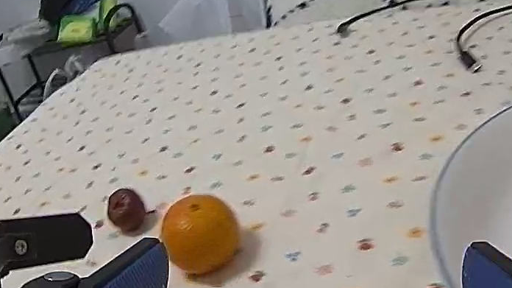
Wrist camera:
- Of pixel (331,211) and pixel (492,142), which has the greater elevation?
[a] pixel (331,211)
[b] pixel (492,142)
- b
